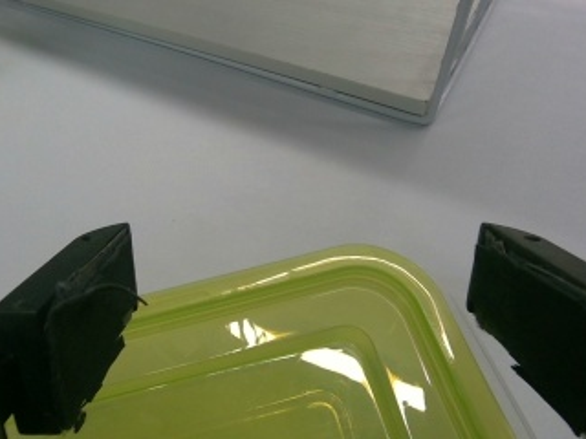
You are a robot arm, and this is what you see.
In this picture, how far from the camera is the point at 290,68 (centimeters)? 23.0 cm.
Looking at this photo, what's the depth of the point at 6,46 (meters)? 0.286 m.
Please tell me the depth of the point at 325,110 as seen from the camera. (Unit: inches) 9.0 in.
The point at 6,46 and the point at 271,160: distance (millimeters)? 242 mm.
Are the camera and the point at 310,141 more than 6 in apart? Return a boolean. True
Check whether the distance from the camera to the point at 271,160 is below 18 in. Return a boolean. True
